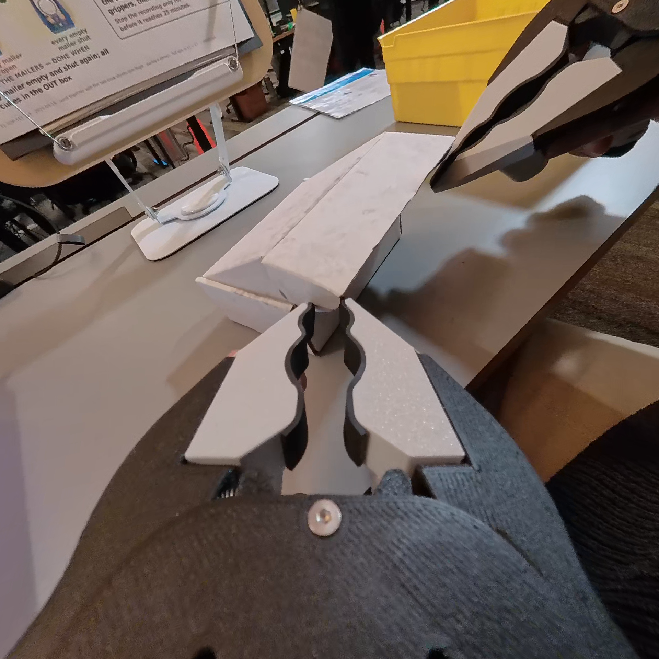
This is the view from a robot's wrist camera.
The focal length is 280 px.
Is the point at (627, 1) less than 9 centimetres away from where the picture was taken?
no
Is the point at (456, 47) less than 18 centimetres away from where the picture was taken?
no
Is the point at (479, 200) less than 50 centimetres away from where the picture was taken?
yes
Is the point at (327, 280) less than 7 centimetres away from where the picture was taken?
no
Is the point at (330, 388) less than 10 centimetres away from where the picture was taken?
no
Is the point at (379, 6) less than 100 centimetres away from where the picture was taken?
no
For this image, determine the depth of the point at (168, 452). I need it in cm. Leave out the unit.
6.5
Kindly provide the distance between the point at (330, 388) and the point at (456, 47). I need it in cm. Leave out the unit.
41.7
